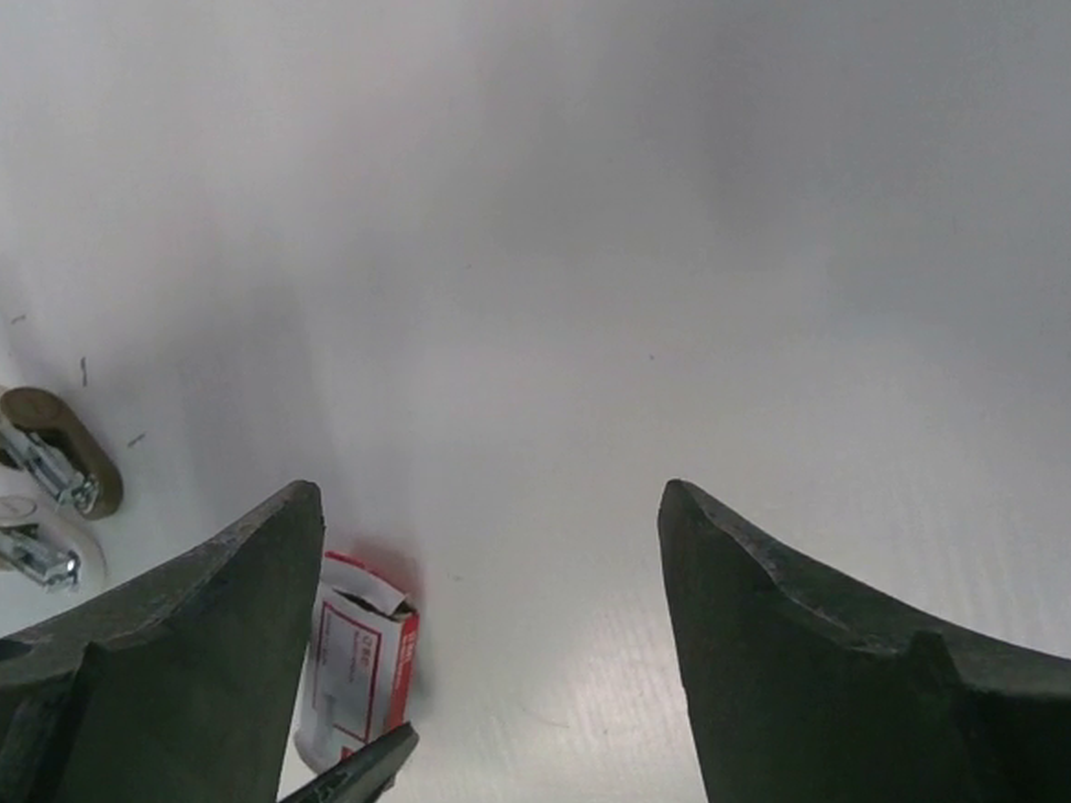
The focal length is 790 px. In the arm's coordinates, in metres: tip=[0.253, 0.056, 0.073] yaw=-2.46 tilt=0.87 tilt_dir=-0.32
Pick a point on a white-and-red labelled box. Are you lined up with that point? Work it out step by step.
White-and-red labelled box: pixel (354, 686)
Where the gripper would land, going straight down: (631, 427)
Offset right in the picture ≈ -0.084 m
Offset up in the picture ≈ -0.092 m
Picture right, in the arm's axes = (cos(yaw), sin(yaw)) = (cos(-2.46), sin(-2.46)) = (-0.777, -0.630)
Picture up, in the arm's axes = (-sin(yaw), cos(yaw)) = (0.630, -0.777)
Move = offset right · picture right + offset up · picture up = -0.084 · (-0.777, -0.630) + (-0.092) · (0.630, -0.777) = (0.007, 0.124) m
New position = tip + move = (0.253, 0.056) + (0.007, 0.124) = (0.260, 0.180) m
Distance to move = √(0.007² + 0.124²) = 0.124 m
Lined up (within 0.02 m)? 0.124 ≥ 0.02, so no
